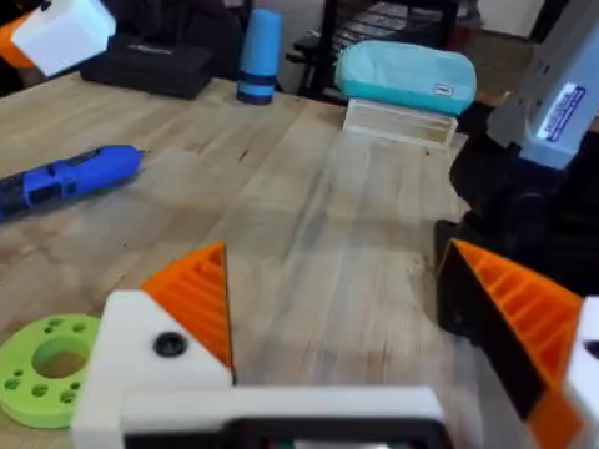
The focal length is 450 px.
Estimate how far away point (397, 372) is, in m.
0.373
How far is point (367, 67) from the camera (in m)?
0.790
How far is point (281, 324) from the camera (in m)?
0.401
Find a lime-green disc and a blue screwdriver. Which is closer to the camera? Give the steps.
Lime-green disc: at (38, 393), depth ≈ 30.4 cm
Blue screwdriver: at (90, 172), depth ≈ 51.5 cm
Comparison: 30.4 < 51.5
Answer: lime-green disc
